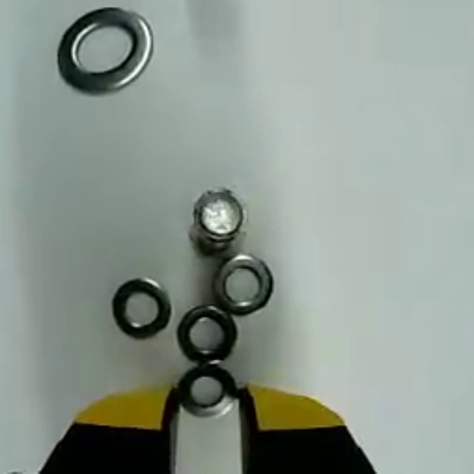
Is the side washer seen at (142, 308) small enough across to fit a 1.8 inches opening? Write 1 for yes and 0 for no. 1
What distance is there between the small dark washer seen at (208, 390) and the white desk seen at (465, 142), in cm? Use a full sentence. A straight line from the small dark washer seen at (208, 390) to the white desk seen at (465, 142) would be 13.8 centimetres long.
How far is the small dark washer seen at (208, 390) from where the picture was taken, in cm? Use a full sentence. The camera is separated from the small dark washer seen at (208, 390) by 12.6 centimetres.
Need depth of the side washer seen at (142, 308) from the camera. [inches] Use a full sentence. The range from the camera to the side washer seen at (142, 308) is 5.1 inches.
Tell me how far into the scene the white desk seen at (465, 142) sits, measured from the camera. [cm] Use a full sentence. The white desk seen at (465, 142) lies at roughly 13.1 centimetres from the camera.
